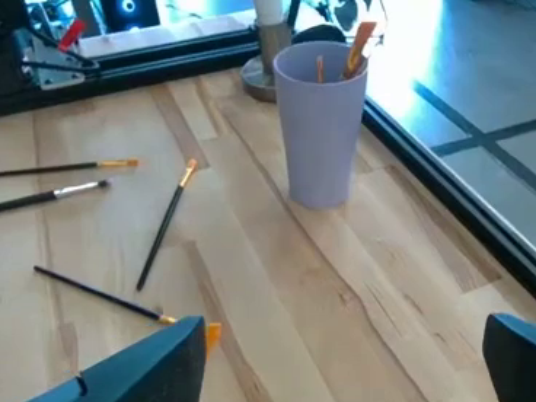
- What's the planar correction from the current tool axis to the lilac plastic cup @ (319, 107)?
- To center the lilac plastic cup @ (319, 107) on the tool axis, the gripper moves 0.5 centimeters to the left and 3.6 centimeters up.
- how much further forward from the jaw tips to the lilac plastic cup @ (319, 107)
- Along where the gripper points, the separation between its tips and the lilac plastic cup @ (319, 107) is 28.8 centimeters.
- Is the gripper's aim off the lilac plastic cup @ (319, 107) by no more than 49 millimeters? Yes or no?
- Yes.
